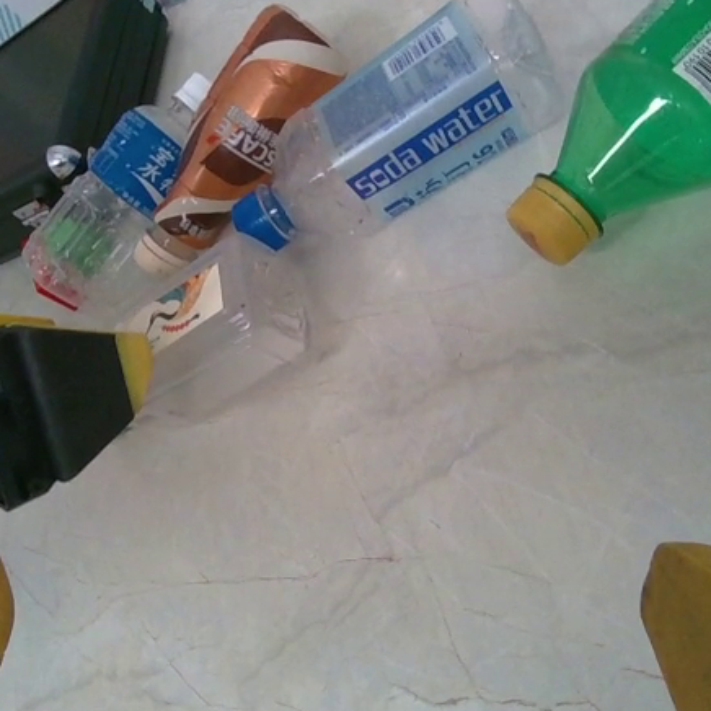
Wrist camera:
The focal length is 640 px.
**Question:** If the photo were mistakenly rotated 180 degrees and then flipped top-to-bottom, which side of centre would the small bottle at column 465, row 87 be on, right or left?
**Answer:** left

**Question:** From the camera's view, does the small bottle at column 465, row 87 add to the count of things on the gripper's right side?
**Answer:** yes

